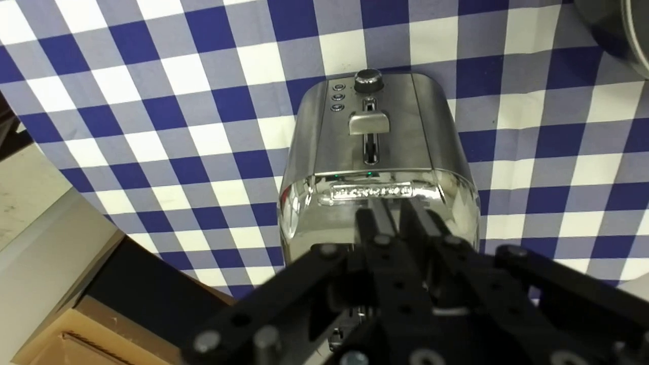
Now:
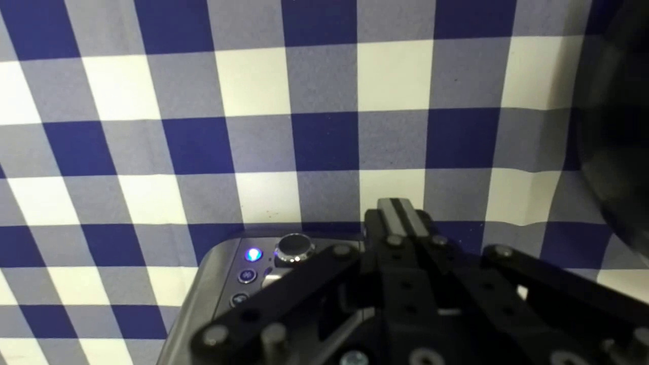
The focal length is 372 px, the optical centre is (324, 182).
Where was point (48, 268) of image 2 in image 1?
[189, 129]
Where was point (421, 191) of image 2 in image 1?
[455, 34]
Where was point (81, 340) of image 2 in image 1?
[212, 184]
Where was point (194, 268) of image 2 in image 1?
[291, 116]
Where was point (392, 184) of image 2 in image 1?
[434, 31]
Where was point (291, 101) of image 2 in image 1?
out of view
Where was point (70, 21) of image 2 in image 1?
out of view
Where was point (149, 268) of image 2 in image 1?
[259, 120]
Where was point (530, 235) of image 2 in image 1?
[539, 61]
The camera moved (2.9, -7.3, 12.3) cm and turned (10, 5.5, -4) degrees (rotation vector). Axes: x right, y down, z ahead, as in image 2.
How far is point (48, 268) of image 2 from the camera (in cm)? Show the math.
In image 1: (189, 129)
Lens distortion: small
Without the rotation = (189, 129) rotated by (-10, -5.5, 4) degrees = (151, 183)
Shift in x = 151 - 48 = 103 px
Pixels from centre = 151 - 324 = -173 px
Depth = (focal length * move right - pixels from centre * move ahead) / shift = (372 * 2.9 - (-173) * 12.3) / 103 = (1078.8 - (-2127.9)) / 103 = 3206.7 / 103 = 31.1 cm
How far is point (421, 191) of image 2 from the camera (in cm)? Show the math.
In image 1: (455, 34)
Lens distortion: small
Without the rotation = (455, 34) rotated by (-10, -5.5, 4) degrees = (418, 115)
Shift in y = 115 - 191 = -76 px
Pixels from centre = 115 - 182 = -67 px
Depth = (focal length * move down - pixels from centre * move ahead) / shift = (372 * (-7.3) - (-67) * 12.3) / (-76) = (-2715.6 - (-824.1)) / (-76) = -1891.5 / (-76) = 24.9 cm
